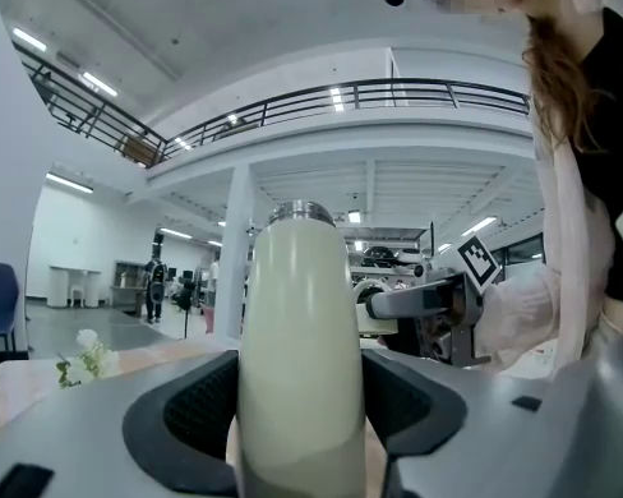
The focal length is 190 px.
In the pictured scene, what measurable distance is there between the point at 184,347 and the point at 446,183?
3.610 m

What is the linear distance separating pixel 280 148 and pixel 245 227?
41.28 inches

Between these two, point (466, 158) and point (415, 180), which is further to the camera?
point (415, 180)

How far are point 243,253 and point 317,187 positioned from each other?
71.78 inches

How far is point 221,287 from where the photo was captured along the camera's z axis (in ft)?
6.617

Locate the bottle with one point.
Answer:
(299, 353)

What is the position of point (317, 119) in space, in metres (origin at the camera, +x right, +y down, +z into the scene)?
(0.081, -1.492, 1.998)

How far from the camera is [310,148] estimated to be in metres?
2.053

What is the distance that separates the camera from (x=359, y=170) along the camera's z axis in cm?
270.2

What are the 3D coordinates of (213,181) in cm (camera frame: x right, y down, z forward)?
(-151.5, -106.7, 273.2)

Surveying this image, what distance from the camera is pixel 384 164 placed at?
7.811 feet

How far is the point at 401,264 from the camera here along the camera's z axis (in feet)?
5.855

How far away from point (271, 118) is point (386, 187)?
2123mm

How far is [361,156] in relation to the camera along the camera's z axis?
6.739 feet

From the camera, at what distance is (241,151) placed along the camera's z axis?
2.323 m

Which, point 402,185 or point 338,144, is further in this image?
point 402,185

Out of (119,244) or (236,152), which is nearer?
(236,152)

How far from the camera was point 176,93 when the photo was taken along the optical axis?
144.64 inches
